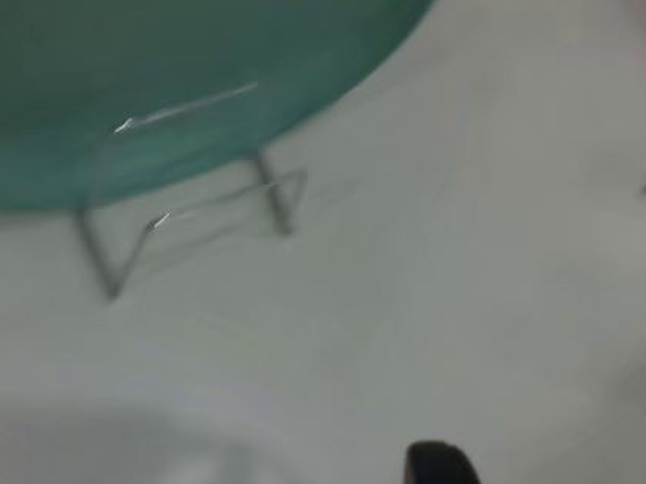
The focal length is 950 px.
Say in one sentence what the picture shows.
It is a blurry view of a thin metal wire rack on a pale surface beside a large green shape with a curved edge.

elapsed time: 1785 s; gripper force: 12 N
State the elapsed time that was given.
The elapsed time is 1785 s.

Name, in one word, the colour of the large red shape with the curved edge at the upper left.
Green

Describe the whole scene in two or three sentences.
A bent metal wire frame stands on a pale grey surface, next to a large rounded green area that fills the upper left. A dark, rounded tip pokes in at the bottom edge, probably part of the gripper. The picture is blurry and dimly lit.

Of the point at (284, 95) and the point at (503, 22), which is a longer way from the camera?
the point at (503, 22)

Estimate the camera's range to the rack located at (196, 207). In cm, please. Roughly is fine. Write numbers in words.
forty-three centimetres

